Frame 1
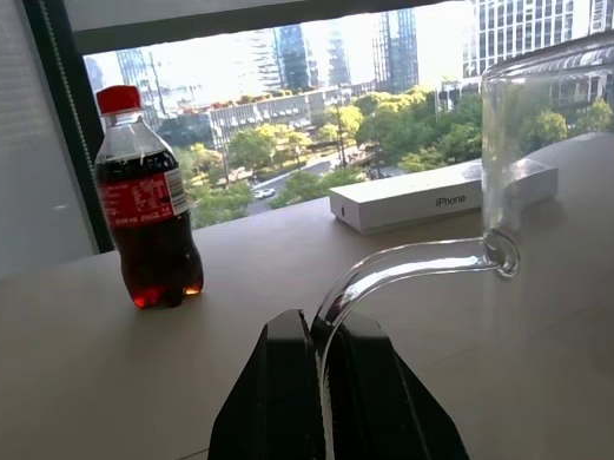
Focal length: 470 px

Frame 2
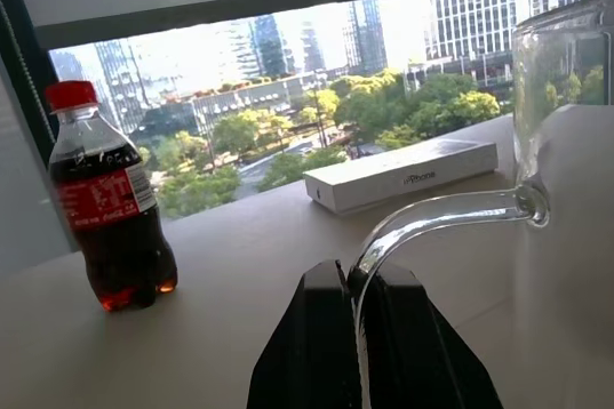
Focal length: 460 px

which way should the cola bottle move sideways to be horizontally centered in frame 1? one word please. right
